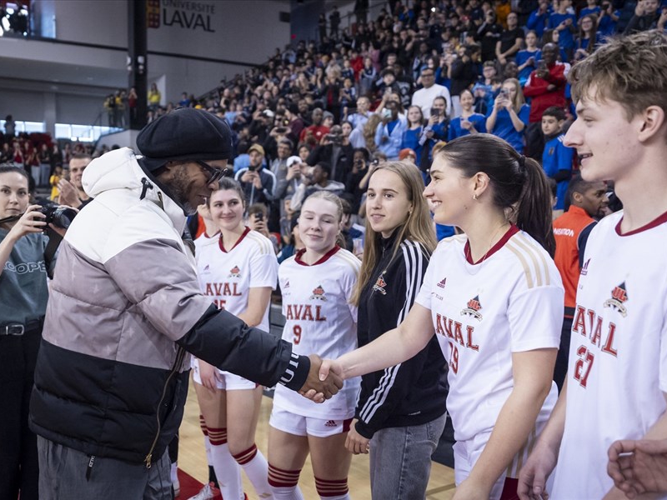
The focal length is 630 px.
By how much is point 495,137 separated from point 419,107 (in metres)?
7.02

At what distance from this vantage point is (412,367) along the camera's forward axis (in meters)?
2.31

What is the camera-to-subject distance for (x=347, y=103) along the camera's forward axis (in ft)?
40.5

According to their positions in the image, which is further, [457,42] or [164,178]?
[457,42]

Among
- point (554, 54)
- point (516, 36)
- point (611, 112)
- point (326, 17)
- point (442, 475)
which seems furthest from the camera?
point (326, 17)

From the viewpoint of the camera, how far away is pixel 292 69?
17319 mm

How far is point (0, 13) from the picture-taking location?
813 inches

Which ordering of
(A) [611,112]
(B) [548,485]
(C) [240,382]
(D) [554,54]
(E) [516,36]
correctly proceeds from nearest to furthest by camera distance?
(A) [611,112]
(B) [548,485]
(C) [240,382]
(D) [554,54]
(E) [516,36]

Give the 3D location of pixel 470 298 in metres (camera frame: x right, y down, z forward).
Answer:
(0.39, 0.14, 1.76)

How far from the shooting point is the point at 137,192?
6.23ft

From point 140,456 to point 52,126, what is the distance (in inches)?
1030

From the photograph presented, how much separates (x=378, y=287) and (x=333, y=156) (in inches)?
257

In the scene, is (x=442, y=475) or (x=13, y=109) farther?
(x=13, y=109)

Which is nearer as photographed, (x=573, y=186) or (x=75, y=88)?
(x=573, y=186)

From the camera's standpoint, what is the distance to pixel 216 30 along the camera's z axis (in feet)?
81.4

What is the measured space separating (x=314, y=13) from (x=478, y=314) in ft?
80.4

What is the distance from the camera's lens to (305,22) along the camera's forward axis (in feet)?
81.2

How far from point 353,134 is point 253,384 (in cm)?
680

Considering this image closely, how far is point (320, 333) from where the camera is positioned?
10.0 feet

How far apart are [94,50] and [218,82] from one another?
181 inches

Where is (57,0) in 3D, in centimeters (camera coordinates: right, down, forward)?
(-950, -861, 2178)

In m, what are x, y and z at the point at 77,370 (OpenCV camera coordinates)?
(-0.73, 0.34, 1.80)

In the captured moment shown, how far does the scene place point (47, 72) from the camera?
76.1ft
